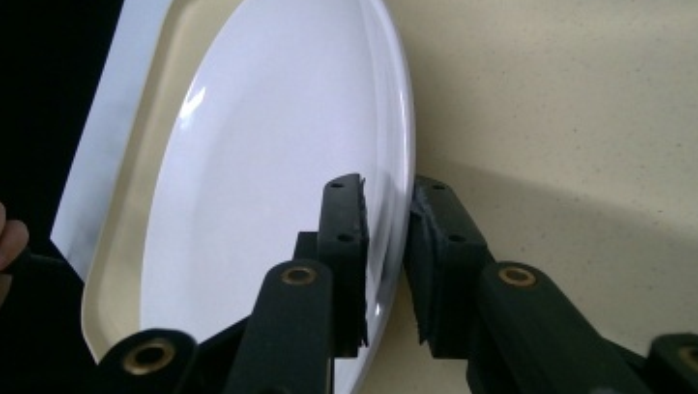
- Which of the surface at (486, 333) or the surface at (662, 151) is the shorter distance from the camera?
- The surface at (486, 333)
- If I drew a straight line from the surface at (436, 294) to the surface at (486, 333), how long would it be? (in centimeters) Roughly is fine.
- Approximately 1 cm
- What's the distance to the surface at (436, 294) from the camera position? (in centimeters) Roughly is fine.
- Approximately 8 cm
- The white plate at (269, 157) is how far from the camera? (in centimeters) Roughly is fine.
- Approximately 20 cm
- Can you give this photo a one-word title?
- Grasp
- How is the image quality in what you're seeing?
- The picture is fairly clear but slightly soft and grainy, with dim, uneven lighting.
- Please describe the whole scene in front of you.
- My black gripper jaws are positioned on either side of the rim of a shiny white plate. The plate is over a cream-coloured, tray-like surface with a raised edge and fine speckles. Beyond it on the left there is a pale strip, a dark background and part of someone's fingers at the edge of the view.
